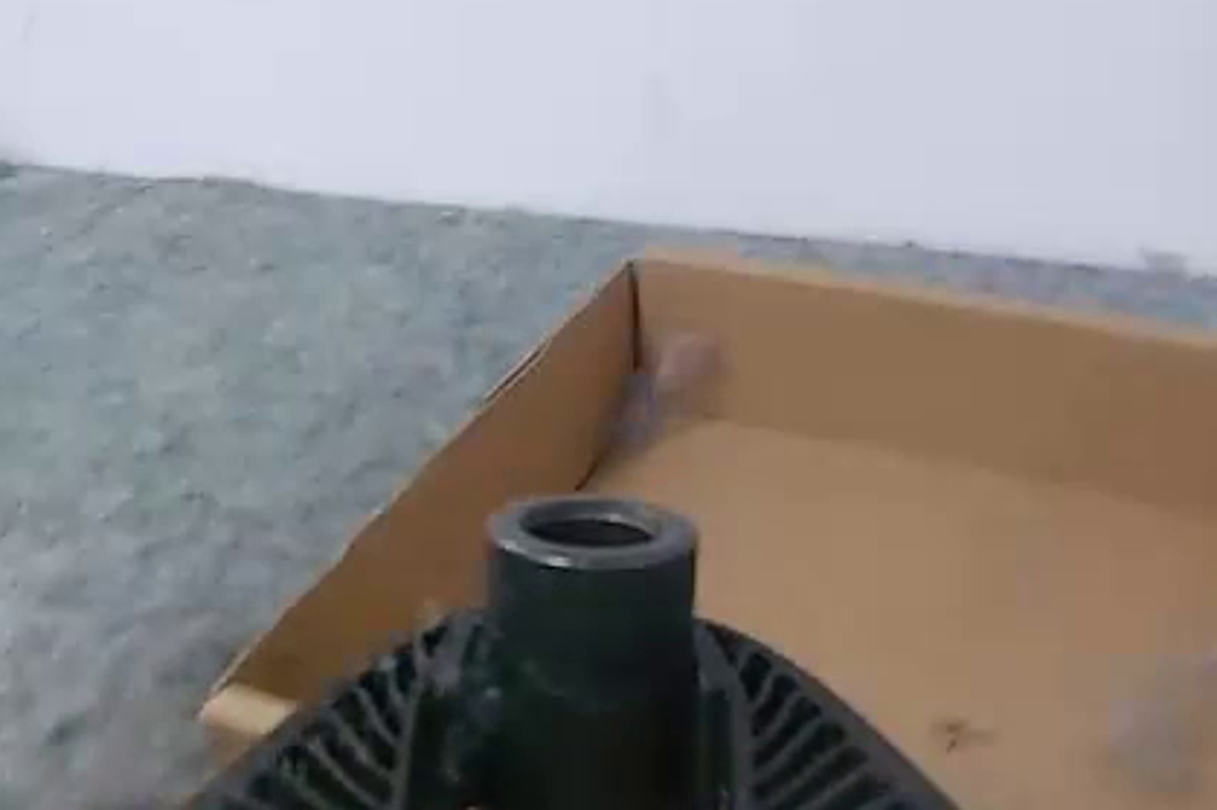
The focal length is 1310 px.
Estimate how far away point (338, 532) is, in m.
0.292
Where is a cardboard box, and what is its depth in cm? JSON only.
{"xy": [994, 361], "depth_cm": 28.2}
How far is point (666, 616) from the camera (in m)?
0.109
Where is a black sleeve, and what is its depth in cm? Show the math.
Position in the image: (588, 698)
Edge pixels: (477, 720), (695, 720)
Apparent size = 695 - 477 = 218 px
True size ≈ 1.9 cm
Distance = focal length · true size / apparent size = 1310 · 1.9 / 218 = 11.4 cm
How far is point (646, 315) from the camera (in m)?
0.307
